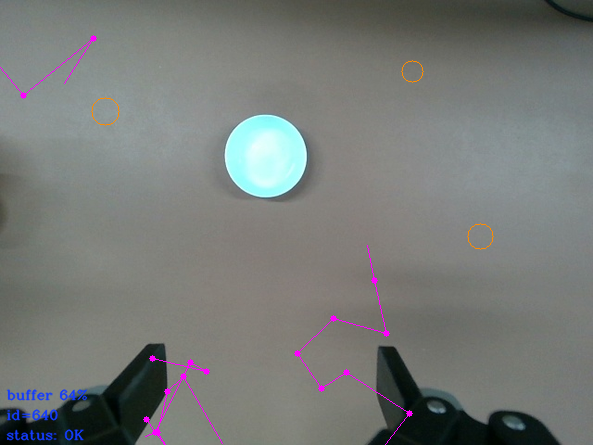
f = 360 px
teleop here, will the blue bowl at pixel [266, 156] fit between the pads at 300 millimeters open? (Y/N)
Y
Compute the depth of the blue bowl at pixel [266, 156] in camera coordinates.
565 millimeters
